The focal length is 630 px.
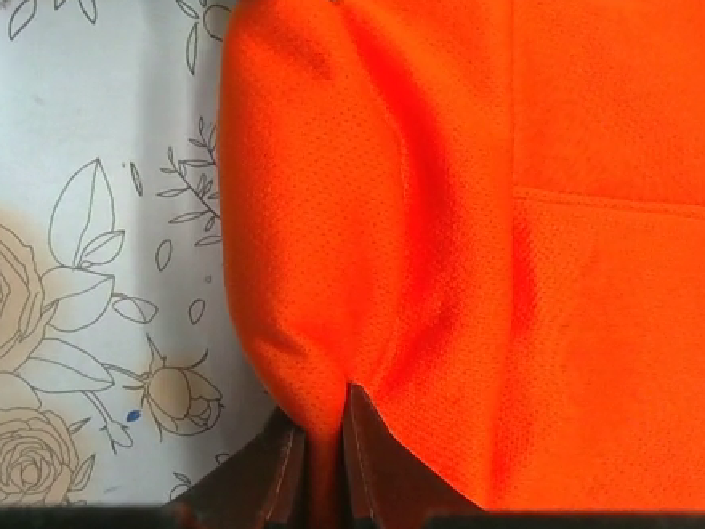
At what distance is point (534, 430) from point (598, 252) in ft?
0.163

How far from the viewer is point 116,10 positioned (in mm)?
149

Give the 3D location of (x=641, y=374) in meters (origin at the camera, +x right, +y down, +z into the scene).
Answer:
(0.078, 0.030, 0.169)

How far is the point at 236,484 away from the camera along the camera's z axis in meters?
0.084

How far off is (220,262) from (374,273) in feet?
0.137

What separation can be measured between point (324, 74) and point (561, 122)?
0.072m

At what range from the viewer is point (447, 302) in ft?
0.491

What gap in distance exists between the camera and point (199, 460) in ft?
0.496

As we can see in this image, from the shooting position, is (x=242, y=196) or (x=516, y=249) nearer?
(x=242, y=196)

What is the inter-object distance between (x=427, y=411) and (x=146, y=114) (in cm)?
9.6

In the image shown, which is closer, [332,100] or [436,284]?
[332,100]

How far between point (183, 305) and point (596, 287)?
106 mm

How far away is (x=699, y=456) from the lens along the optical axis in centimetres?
17.2

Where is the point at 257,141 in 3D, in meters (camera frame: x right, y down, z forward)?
(-0.019, -0.024, 0.124)

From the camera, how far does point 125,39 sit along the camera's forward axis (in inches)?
5.87

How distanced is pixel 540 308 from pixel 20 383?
0.420ft

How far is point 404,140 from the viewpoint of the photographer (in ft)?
0.492

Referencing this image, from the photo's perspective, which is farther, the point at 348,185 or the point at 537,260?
the point at 537,260

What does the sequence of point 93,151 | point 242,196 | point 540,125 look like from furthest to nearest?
point 540,125 → point 93,151 → point 242,196

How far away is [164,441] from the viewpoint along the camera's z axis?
14.9 cm

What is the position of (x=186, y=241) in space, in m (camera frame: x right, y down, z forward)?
(-0.040, -0.005, 0.152)

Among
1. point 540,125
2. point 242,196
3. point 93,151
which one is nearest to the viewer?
point 242,196

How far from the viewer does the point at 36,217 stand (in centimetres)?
14.3
